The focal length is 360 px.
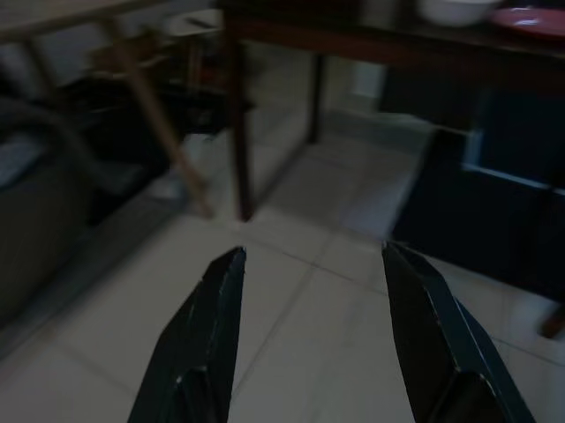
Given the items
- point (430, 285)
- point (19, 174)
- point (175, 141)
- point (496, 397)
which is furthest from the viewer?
point (175, 141)

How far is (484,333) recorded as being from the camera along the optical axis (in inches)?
2.88

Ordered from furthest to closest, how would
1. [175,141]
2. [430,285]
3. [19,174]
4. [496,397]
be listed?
1. [175,141]
2. [19,174]
3. [430,285]
4. [496,397]

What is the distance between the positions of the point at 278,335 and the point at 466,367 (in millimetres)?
917

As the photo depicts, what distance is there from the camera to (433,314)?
0.078 m

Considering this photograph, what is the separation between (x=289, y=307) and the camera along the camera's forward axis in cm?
99.1

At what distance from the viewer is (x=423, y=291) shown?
0.277ft

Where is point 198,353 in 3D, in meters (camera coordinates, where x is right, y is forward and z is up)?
(-0.017, 0.071, -0.028)

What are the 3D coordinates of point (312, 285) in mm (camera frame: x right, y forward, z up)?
(77, 1045, -216)

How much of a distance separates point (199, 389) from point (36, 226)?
1.003 metres

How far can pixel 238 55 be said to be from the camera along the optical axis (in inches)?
35.13

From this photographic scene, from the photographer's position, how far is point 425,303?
0.268 ft

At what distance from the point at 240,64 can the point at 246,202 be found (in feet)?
1.407

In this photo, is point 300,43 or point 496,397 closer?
point 496,397

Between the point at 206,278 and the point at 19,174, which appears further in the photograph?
the point at 19,174

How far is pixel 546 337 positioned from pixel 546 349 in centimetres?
3.8

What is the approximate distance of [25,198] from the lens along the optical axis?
83.5cm

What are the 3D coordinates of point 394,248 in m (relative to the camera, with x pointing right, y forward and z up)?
(0.032, 0.106, -0.011)

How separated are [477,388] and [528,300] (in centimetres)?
117.7

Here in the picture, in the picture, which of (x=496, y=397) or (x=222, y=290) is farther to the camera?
(x=222, y=290)

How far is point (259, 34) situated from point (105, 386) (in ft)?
2.953

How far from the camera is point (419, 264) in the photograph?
0.306 ft

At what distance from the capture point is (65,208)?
95.8cm
